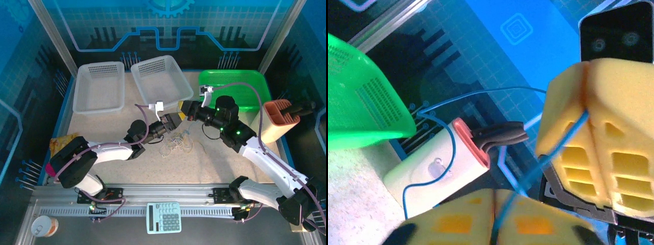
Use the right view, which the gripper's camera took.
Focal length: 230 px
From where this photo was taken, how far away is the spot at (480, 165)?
Around 47.4 centimeters
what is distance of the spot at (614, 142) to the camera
Around 6.5 centimeters
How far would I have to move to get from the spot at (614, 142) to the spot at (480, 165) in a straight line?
Around 42.1 centimeters
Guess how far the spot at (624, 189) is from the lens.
Around 8.0 centimeters
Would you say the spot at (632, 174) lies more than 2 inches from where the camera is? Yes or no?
Yes
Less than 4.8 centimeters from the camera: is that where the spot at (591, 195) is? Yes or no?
No
